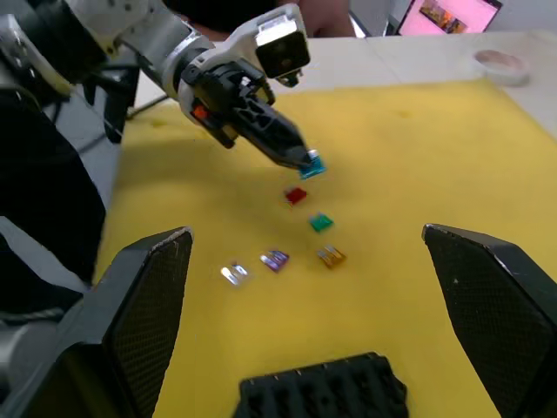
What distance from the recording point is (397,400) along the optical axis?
0.706 feet

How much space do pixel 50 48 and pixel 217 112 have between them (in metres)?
0.141

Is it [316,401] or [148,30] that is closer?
[316,401]

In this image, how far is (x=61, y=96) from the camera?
306mm

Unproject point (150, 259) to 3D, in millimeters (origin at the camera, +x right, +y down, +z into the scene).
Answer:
(-28, 12, 73)

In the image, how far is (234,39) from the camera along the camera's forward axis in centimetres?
27.8

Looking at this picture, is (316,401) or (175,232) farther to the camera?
(316,401)

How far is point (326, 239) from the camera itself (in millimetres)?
314

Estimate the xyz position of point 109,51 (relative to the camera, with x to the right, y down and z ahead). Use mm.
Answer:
(-148, -133, 293)

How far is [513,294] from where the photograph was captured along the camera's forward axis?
6.6 cm

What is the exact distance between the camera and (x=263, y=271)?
0.286 meters

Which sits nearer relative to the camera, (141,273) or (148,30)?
(141,273)

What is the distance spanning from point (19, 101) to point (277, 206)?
0.796ft

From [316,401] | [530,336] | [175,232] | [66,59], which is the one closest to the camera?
[530,336]

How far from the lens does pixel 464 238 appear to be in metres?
0.084

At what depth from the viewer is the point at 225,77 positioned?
0.263 meters

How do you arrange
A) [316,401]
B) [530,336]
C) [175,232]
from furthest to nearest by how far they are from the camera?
[316,401], [175,232], [530,336]

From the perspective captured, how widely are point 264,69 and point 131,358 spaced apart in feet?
0.891

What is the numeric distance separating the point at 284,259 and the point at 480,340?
0.222 meters

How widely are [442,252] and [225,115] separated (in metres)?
0.217

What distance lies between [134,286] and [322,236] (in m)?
0.259

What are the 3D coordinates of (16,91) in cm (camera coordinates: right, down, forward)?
(-22.1, -9.6, 28.3)

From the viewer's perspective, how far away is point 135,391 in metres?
0.064
